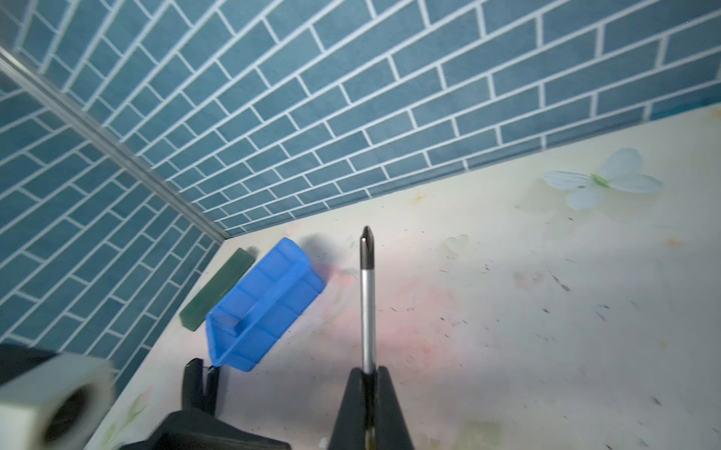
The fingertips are 0.211 m off the table.
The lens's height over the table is 0.300 m.
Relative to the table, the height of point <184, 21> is 0.393 m.
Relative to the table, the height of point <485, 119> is 0.066 m.
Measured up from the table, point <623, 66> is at 0.075 m.
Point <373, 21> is 0.258 m above the table.
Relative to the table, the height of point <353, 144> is 0.109 m.
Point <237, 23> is 0.349 m above the table.
